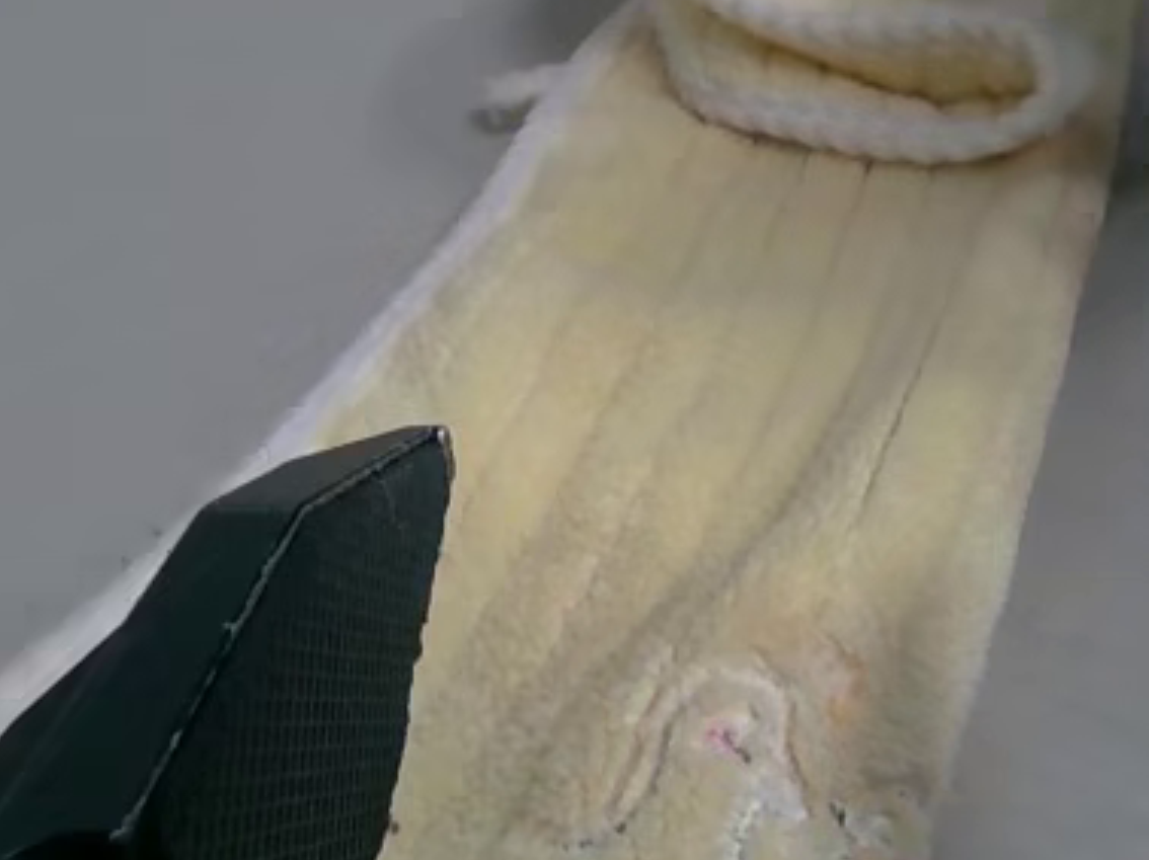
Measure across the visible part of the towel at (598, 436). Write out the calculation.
Actual span ~ 10.9 cm
Opposite edges: (340, 364), (1013, 553)
Span in pixels = sqrt((1013 - 340)**2 + (553 - 364)**2) = 699 px
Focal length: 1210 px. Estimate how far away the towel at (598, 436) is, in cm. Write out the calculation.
Depth = focal length * actual span / span in pixels = 1210 * 10.9 / 699 = 18.9 cm
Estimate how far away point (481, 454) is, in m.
0.179
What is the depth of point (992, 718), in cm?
15.9
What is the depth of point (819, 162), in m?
0.238
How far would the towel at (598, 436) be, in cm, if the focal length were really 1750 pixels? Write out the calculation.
Depth = focal length * actual span / span in pixels = 1750 * 10.9 / 699 = 27.3 cm
